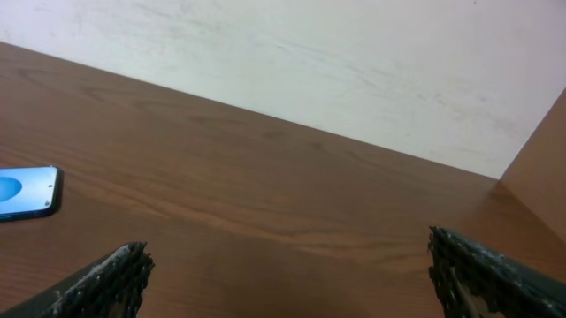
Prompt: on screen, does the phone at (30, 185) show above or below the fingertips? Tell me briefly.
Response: The phone at (30, 185) appears above the fingertips in the picture.

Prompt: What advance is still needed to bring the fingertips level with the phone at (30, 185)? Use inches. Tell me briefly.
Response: Looking down the gripper's axis, the fingertips are behind the phone at (30, 185) by 6.8 inches.

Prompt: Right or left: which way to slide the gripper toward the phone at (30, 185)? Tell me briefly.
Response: The phone at (30, 185) lies to the gripper's left.

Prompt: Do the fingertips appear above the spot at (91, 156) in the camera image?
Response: No.

